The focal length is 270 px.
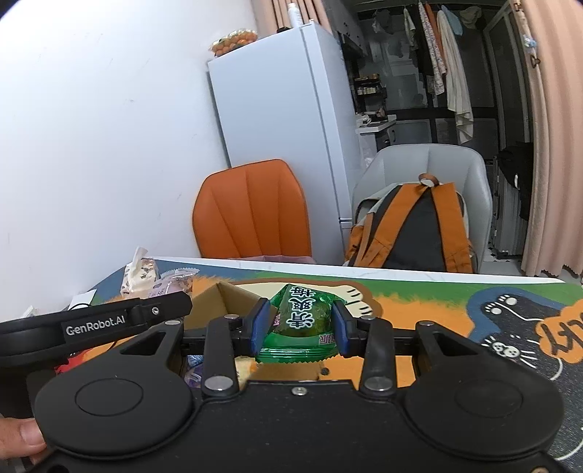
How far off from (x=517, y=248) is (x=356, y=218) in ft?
4.45

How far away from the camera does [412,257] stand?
659mm

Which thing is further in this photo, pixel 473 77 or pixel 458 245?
pixel 473 77

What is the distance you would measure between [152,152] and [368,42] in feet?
9.62

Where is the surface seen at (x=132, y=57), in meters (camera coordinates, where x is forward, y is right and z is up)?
(0.711, -0.633, 0.692)

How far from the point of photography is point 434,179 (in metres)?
0.69

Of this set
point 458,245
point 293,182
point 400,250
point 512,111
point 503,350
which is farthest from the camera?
point 512,111

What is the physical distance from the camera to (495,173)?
1406 millimetres

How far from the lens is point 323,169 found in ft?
3.54

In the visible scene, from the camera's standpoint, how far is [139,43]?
0.72 metres

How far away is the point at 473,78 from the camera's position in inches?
84.33

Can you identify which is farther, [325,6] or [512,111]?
[512,111]

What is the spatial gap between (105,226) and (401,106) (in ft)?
10.10

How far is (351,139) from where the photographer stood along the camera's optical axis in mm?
1191

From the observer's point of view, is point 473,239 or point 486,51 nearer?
point 473,239

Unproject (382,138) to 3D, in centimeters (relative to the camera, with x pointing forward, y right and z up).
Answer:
(191.8, 63.6, 77.2)

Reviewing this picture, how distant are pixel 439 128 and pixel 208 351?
3282mm

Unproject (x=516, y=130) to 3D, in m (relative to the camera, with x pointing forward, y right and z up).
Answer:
(1.844, 2.101, 1.058)

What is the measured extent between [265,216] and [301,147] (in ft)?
1.05

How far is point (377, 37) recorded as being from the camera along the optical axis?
2458 mm

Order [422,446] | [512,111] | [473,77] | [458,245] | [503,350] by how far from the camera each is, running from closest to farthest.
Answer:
[422,446] < [503,350] < [458,245] < [512,111] < [473,77]

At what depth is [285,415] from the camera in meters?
0.05

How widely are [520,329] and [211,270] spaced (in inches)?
24.68
